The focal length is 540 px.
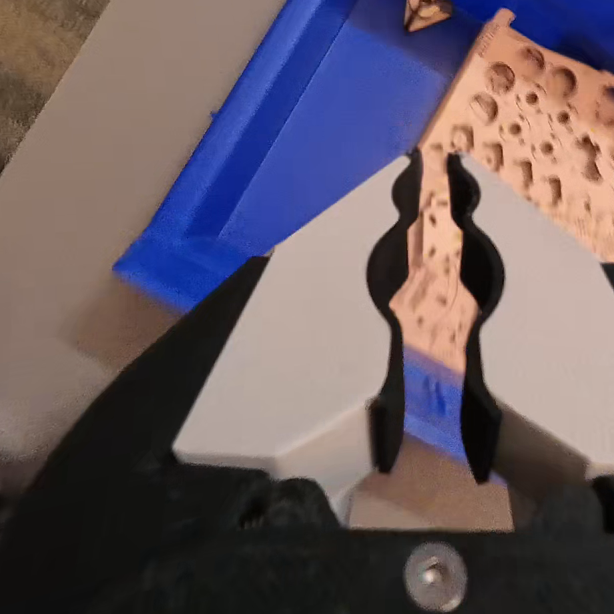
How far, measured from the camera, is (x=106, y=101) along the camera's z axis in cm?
30.5

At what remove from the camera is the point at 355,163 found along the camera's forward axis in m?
0.295

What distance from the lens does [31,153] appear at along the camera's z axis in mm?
313

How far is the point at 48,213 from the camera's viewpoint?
316 mm

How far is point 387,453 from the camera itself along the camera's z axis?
0.264 ft

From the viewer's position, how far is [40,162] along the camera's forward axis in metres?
0.313

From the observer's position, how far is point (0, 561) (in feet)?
0.230
